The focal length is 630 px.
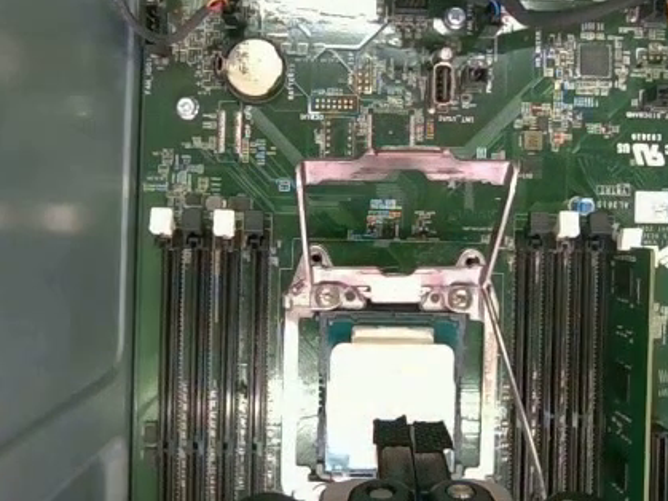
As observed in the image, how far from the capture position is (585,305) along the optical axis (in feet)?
0.729

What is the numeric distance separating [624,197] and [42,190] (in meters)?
0.191

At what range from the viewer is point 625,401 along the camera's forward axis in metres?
0.207

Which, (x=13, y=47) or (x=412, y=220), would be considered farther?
(x=412, y=220)

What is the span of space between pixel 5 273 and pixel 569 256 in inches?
6.89

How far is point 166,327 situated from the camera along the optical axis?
229 millimetres

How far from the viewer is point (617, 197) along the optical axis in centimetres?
22.4

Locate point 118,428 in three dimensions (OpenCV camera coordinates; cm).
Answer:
(-7.4, 6.1, 22.7)

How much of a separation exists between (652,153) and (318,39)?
0.130 metres

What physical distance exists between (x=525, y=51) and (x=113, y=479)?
0.211m

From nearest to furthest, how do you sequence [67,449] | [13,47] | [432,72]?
[13,47] < [67,449] < [432,72]

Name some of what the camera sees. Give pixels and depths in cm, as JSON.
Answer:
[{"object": "cpu", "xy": [389, 385], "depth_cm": 22.1}]

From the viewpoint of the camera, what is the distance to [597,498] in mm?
113

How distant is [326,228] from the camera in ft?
0.745

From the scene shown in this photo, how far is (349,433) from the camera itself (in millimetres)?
223

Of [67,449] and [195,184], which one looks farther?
[195,184]

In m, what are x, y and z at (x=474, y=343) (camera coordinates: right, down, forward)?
(0.051, 0.033, 0.227)

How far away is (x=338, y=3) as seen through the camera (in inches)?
8.76
